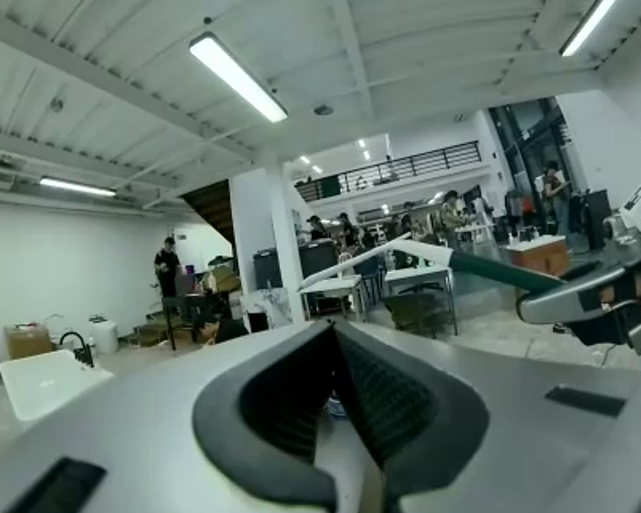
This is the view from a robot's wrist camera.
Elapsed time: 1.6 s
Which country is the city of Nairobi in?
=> Nairobi is in Kenya.
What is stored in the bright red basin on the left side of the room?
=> The basin on the left is white, not red, and nothing can be clearly seen in it.
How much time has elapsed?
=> The elapsed time is 1.6 s.
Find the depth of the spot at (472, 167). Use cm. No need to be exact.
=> 403 centimeters
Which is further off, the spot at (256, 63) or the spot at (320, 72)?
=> The spot at (320, 72)
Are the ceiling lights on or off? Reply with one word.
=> On
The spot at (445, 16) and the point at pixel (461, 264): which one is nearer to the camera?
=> The point at pixel (461, 264)
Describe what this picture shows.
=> A wide-angle view past a dark gripper shows a large white workshop with people, tables and equipment under a beamed ceiling.
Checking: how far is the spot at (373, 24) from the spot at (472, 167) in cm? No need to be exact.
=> 372 centimeters
